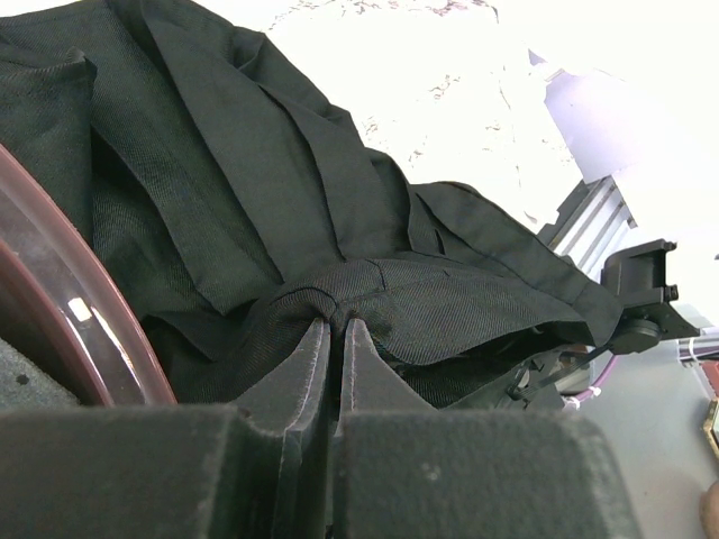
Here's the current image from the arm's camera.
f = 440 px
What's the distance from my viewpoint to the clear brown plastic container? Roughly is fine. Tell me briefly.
Along the camera's viewing axis, the clear brown plastic container is 16 centimetres out.

